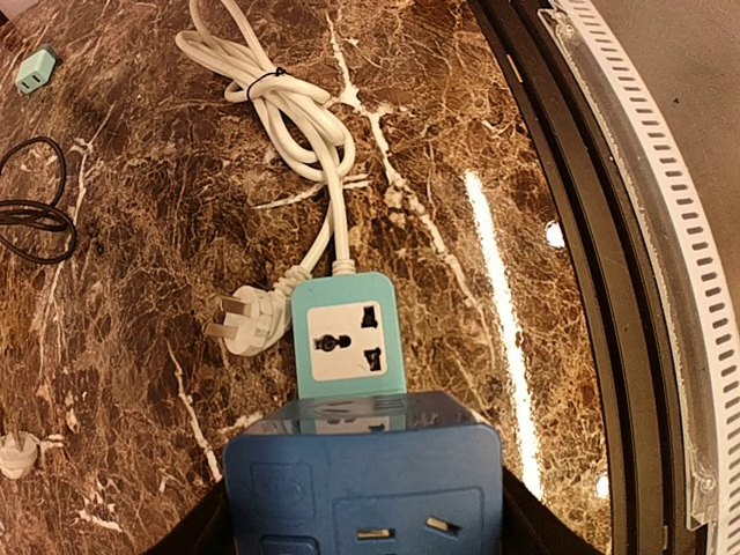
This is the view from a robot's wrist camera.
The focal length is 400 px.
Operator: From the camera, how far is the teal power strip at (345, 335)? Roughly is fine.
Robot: about 0.18 m
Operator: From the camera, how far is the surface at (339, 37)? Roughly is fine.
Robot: about 0.27 m
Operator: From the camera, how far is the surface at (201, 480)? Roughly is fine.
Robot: about 0.19 m
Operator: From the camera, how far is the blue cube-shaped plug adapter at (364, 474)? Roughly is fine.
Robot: about 0.07 m
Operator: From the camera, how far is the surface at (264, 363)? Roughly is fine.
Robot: about 0.21 m
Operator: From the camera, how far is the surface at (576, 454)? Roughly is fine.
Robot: about 0.18 m
